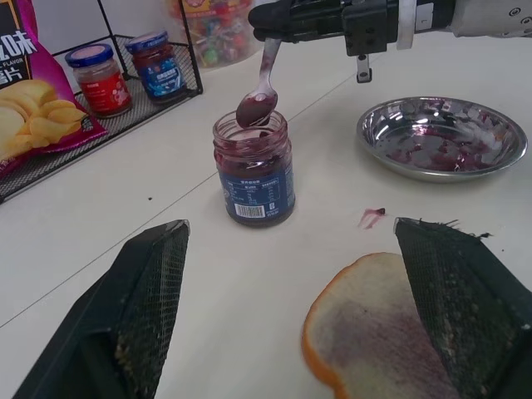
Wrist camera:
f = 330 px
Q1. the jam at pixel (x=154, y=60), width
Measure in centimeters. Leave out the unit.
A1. 5.2

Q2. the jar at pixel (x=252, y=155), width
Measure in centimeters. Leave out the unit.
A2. 5.3

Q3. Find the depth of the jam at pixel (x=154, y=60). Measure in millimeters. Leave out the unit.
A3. 420

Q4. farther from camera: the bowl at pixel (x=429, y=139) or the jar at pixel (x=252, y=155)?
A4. bowl

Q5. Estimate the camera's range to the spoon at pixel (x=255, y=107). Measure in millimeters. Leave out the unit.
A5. 230

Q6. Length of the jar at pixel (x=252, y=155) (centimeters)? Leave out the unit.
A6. 7.8

